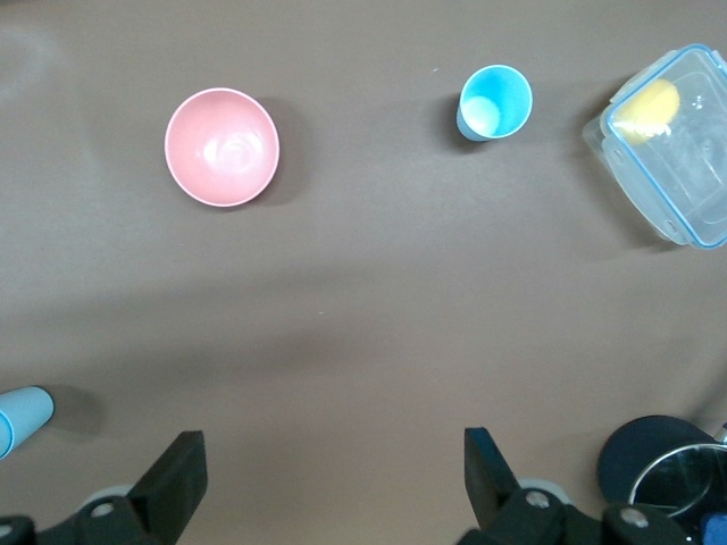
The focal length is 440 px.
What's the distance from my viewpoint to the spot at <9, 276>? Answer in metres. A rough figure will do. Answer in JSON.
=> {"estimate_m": 0.59}
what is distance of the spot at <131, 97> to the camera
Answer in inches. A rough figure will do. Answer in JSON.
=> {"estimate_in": 22}
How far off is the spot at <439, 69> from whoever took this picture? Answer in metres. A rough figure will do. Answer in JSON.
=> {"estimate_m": 0.54}
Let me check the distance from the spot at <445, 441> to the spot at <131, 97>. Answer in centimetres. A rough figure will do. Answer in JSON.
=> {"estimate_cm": 61}
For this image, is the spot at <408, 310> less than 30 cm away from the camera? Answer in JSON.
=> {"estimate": false}
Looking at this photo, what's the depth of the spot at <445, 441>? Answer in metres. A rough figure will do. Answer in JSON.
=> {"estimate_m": 0.60}
